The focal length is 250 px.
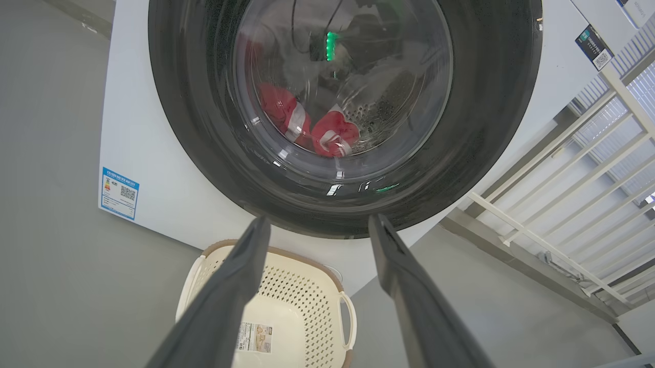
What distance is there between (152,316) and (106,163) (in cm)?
26.8

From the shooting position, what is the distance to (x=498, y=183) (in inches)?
51.81

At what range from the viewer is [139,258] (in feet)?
1.52

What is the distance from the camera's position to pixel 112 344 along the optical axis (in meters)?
0.35

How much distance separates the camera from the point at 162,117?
0.36 m

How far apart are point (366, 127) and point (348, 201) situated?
14.0 centimetres

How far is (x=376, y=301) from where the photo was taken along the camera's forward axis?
2.325 feet

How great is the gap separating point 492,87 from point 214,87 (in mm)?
352

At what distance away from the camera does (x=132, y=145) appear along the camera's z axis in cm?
38.5

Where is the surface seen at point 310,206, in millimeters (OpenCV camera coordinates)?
(-26, 44, 397)

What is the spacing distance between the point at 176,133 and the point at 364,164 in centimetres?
28.8

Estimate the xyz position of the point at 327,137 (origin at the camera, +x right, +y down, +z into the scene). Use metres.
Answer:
(0.001, -0.077, 0.467)

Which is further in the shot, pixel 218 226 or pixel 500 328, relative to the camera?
pixel 500 328

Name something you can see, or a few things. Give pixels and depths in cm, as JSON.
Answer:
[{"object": "door", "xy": [194, 128], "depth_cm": 33.8}, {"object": "white railing", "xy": [597, 170], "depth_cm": 116.2}]

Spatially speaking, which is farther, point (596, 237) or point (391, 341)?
point (596, 237)

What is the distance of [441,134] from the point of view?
34.4cm

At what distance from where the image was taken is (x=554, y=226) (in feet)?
4.40

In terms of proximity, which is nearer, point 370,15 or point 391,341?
point 370,15
